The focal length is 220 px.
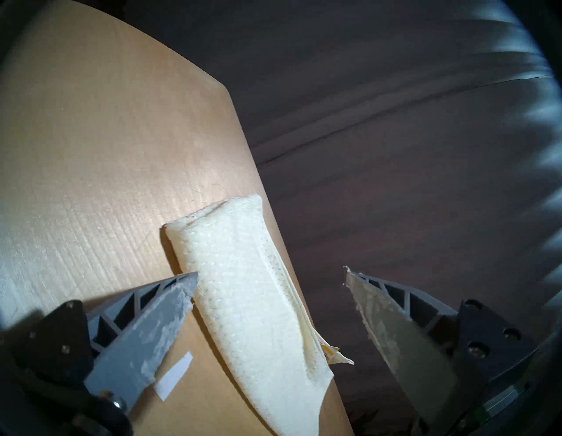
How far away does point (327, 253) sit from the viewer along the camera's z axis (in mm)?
1023

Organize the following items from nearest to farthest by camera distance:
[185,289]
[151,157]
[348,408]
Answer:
[185,289] → [151,157] → [348,408]

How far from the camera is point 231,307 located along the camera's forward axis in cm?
20.6

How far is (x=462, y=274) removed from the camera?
869 mm

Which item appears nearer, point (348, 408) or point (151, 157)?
point (151, 157)

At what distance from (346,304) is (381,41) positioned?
1.218 metres

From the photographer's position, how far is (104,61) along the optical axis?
157 mm

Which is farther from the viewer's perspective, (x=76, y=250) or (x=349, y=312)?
(x=349, y=312)

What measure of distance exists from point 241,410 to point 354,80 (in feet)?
3.543

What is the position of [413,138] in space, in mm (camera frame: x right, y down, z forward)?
(580, -332, 848)

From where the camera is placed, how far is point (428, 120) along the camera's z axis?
0.816 metres

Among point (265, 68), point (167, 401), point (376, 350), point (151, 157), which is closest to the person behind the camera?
point (167, 401)

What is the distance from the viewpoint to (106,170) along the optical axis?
147mm

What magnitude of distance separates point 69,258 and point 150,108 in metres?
0.174

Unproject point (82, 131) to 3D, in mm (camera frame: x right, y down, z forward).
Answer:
(-144, -63, 131)

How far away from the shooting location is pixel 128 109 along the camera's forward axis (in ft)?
0.588

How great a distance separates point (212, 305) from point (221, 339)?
3.4 cm

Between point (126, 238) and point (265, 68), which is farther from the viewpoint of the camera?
point (265, 68)

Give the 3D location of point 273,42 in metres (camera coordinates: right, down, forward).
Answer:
(-0.018, -0.791, 0.879)

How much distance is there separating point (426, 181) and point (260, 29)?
1021 mm

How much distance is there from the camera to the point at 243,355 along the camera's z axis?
8.01 inches

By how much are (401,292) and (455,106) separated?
1.125 m

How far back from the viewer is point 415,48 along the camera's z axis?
751 mm
